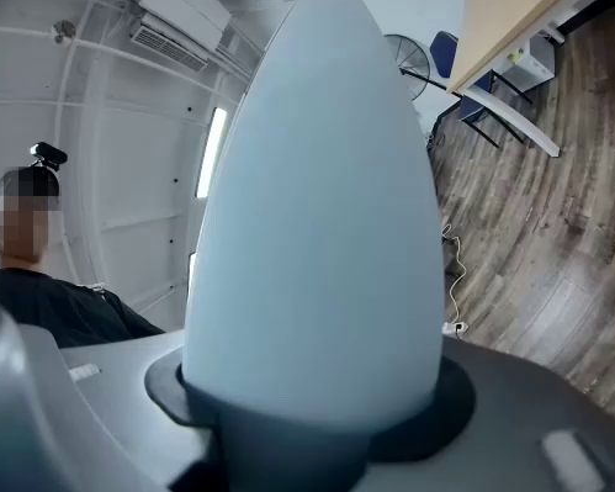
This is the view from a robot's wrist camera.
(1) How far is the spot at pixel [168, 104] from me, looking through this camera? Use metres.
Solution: ~1.74 m
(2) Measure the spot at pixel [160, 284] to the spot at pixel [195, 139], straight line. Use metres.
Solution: ~2.63 m
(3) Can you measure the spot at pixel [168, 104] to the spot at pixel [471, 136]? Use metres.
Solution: ~3.86 m
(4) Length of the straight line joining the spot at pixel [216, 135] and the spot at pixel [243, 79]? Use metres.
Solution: ~1.11 m
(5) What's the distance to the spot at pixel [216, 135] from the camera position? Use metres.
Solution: ~2.08 m
